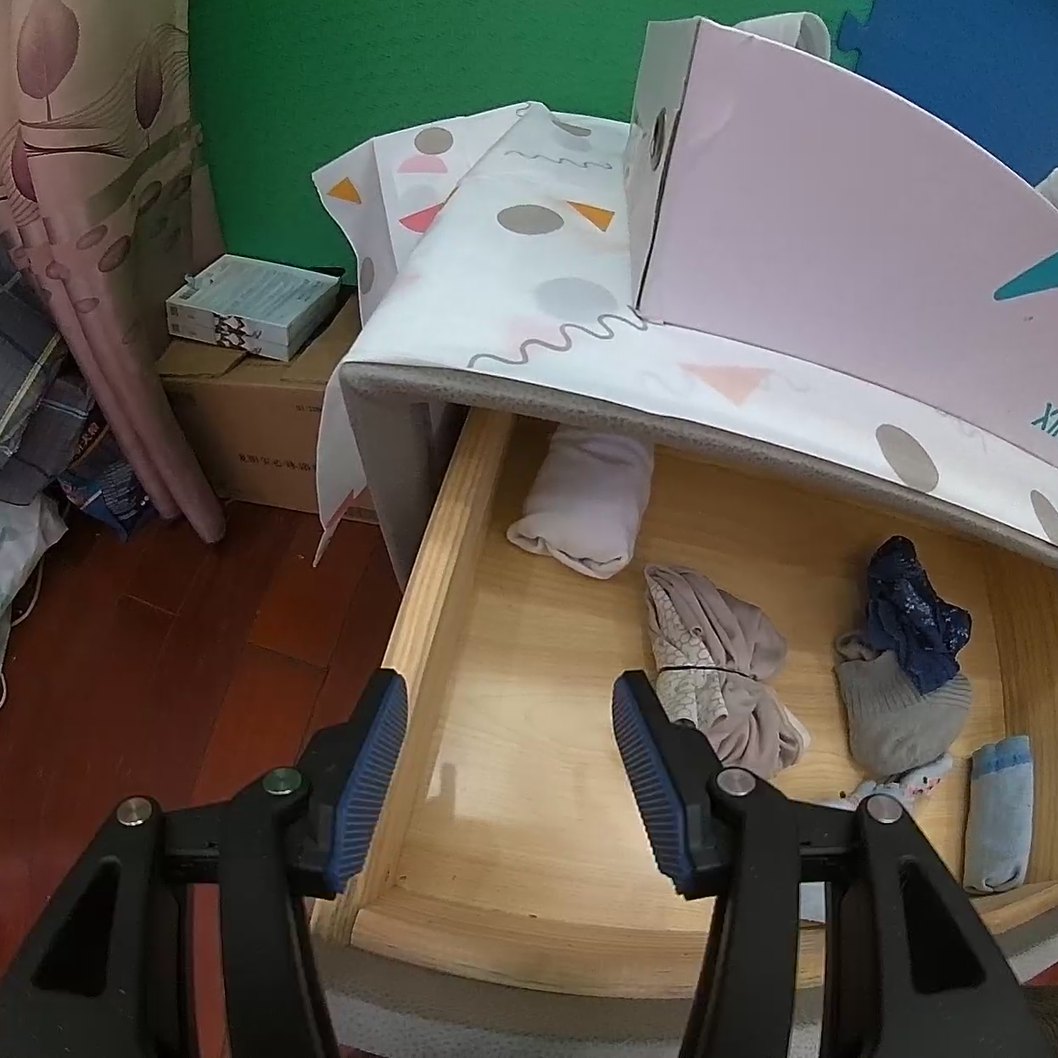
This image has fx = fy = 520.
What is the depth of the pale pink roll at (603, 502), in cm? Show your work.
Physical size ≈ 5.7 cm
Edge pixels: (536, 475), (641, 518)
Size in pixels = √((641 − 536)² + (518 − 475)²) = 113 px
Depth = focal length × physical size / size in pixels = 520 × 5.7 / 113 = 26.2 cm
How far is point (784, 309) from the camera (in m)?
0.156
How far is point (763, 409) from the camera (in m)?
0.155
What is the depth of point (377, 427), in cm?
18.7
